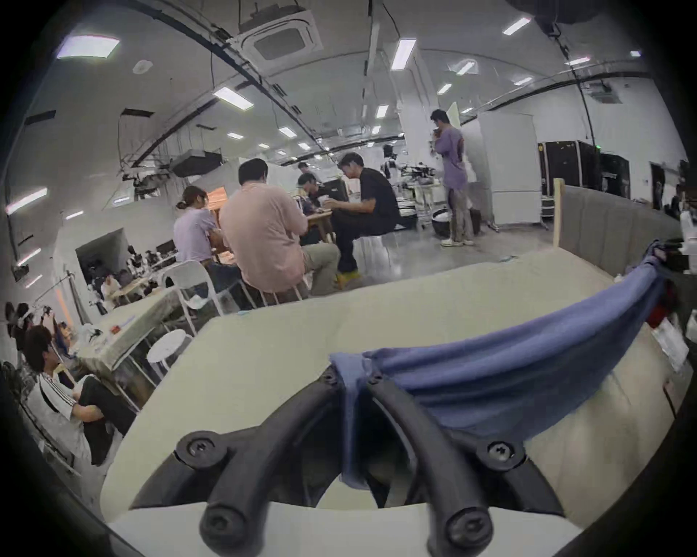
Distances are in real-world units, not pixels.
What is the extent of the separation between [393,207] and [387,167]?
1.895m

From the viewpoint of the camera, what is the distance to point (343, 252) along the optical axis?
6.564ft

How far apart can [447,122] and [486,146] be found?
0.911 m

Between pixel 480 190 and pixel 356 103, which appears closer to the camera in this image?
pixel 480 190

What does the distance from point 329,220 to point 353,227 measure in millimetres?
219

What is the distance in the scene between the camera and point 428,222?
3.355 m

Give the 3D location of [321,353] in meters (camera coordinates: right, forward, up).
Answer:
(-0.082, 0.579, -0.218)

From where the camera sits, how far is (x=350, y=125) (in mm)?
6058

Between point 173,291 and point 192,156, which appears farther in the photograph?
point 192,156

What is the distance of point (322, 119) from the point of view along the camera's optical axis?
6.024 meters

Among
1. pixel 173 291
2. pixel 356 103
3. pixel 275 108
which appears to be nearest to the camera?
pixel 173 291

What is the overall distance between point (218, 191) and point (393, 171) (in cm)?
553.0

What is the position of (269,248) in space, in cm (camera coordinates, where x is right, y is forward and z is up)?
(-46.8, 115.1, 17.8)

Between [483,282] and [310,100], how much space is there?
25.215 feet

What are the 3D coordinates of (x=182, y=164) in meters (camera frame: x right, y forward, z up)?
(-4.725, 4.013, 3.283)

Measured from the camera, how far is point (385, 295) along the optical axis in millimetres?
793

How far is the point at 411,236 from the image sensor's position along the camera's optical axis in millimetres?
3069

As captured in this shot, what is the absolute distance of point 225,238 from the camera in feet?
3.845

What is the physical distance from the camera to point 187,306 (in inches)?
52.23

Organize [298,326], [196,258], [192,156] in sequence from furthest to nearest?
[192,156], [196,258], [298,326]

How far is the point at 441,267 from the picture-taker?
1920 mm

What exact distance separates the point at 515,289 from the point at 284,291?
1.353 m

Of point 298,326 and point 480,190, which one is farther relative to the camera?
point 480,190
